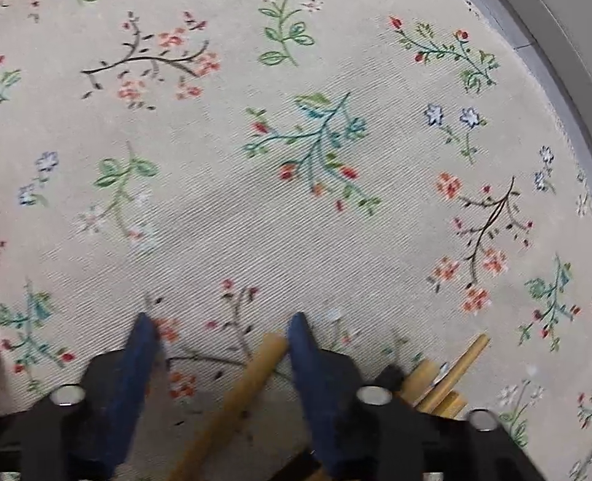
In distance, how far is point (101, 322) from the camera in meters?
0.114

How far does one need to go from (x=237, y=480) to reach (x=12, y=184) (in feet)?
0.459

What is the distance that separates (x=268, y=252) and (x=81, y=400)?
75mm

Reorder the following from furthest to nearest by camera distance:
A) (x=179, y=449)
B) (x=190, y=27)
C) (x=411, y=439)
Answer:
(x=190, y=27), (x=179, y=449), (x=411, y=439)

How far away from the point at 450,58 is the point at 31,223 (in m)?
0.188

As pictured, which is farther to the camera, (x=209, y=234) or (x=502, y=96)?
(x=502, y=96)

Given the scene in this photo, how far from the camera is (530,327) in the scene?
0.139m

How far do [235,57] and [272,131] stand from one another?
3.5 cm

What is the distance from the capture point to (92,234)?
117 mm

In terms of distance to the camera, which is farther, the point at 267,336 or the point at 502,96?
the point at 502,96

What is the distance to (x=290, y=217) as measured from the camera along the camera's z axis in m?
0.129

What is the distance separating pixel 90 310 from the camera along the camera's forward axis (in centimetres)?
11.3

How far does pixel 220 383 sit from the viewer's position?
0.386 ft

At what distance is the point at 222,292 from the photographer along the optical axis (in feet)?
0.399

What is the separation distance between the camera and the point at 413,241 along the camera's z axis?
13.5 cm

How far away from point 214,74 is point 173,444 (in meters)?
0.136

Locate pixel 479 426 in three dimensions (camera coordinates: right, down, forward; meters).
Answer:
(0.045, 0.043, 0.074)

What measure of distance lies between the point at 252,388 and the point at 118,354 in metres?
0.046

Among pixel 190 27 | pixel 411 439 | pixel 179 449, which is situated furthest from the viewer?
pixel 190 27

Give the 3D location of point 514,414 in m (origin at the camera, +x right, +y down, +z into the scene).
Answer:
(0.100, 0.075, 0.134)

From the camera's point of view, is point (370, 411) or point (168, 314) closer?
point (370, 411)

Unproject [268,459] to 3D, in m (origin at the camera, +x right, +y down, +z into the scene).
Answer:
(-0.007, 0.076, 0.117)

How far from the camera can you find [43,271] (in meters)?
0.112
